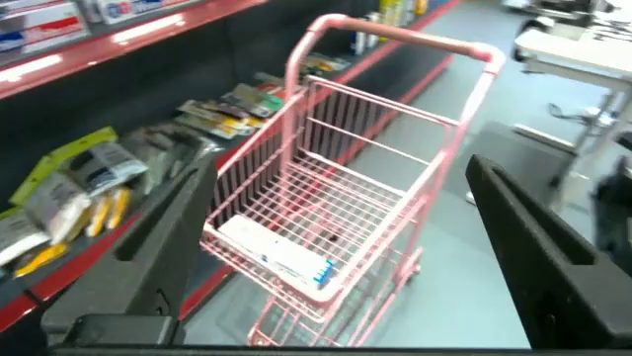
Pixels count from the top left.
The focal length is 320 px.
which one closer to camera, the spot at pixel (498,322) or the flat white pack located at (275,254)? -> flat white pack located at (275,254)
